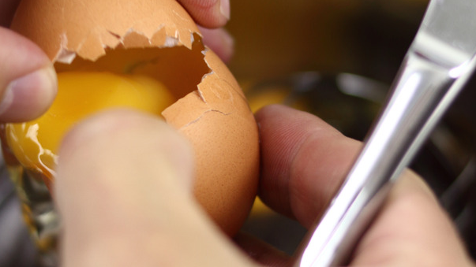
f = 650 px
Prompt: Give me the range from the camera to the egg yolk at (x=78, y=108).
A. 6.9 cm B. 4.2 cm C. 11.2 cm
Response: C

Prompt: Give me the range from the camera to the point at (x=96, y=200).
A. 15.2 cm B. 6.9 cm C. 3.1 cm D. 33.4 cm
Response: B

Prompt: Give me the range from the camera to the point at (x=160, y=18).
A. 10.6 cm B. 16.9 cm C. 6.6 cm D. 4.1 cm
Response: A

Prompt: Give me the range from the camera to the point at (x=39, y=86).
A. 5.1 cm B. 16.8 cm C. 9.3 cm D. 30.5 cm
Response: C

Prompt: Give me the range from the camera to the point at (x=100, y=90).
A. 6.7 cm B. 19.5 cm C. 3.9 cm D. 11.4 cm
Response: D

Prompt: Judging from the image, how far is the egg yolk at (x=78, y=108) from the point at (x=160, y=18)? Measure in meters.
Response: 0.022 m

